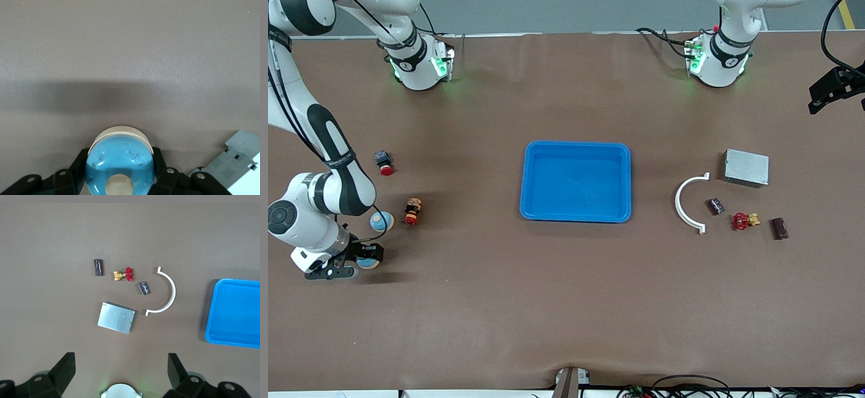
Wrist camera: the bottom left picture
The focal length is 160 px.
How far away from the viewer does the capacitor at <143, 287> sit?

The capacitor at <143, 287> sits about 608 mm away.

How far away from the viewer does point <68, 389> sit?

Point <68, 389> sits about 745 mm away.

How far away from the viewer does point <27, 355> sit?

Point <27, 355> sits about 717 mm away.

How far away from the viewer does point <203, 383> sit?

Point <203, 383> sits about 101 mm away.

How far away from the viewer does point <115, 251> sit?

Point <115, 251> sits about 608 mm away.

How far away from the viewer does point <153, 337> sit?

Point <153, 337> sits about 673 mm away.

